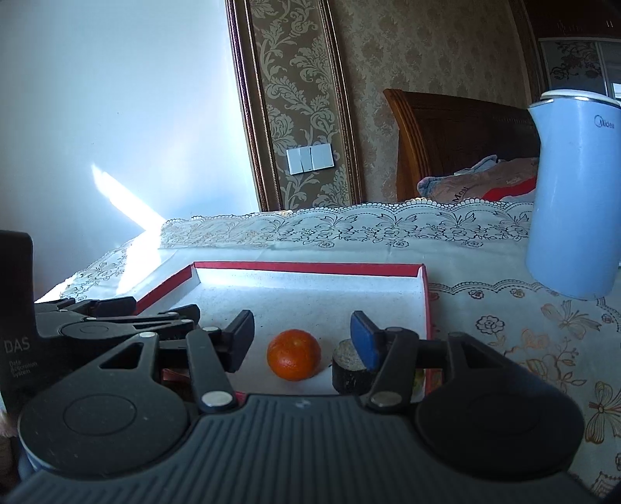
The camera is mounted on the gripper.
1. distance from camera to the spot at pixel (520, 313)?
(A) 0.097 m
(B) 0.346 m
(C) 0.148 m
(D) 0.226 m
D
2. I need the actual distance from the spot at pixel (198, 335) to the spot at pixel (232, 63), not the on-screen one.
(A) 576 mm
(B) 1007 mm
B
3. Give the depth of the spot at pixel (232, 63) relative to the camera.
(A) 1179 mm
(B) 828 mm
B
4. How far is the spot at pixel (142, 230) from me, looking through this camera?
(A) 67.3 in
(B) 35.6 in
B
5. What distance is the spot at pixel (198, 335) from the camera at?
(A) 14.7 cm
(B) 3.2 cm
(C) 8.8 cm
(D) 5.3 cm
C
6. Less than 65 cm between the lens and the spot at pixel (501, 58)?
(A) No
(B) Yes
A
